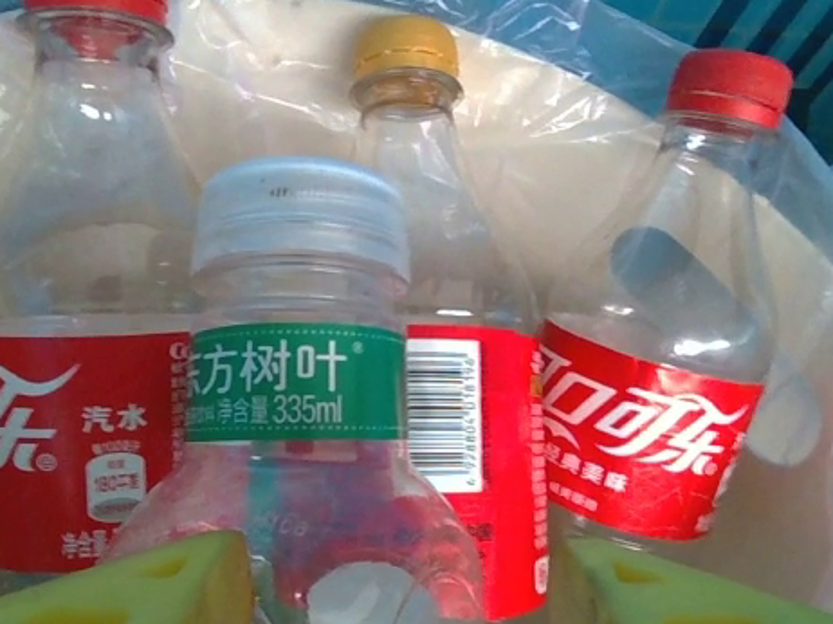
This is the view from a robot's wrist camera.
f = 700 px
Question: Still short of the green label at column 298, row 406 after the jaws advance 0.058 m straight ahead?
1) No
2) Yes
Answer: 1

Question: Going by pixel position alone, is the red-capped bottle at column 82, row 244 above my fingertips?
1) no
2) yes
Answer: 2

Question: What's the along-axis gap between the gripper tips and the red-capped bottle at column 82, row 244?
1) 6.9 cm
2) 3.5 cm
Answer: 1

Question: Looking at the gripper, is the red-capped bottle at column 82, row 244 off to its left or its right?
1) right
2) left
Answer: 2

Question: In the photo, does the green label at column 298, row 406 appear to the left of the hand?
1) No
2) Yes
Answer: 2

